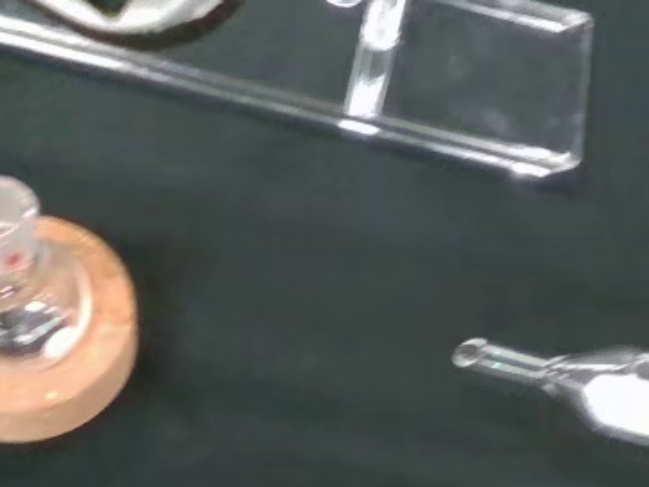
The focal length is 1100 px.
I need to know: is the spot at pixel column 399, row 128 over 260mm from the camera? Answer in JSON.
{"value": true}

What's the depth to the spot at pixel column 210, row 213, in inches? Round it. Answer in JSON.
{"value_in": 18}

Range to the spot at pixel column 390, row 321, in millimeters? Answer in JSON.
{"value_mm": 444}

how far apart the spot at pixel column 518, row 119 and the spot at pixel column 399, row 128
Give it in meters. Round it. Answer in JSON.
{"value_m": 0.06}

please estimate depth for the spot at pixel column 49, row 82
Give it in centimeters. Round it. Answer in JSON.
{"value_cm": 48}

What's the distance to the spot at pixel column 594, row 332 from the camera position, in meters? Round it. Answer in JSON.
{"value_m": 0.46}

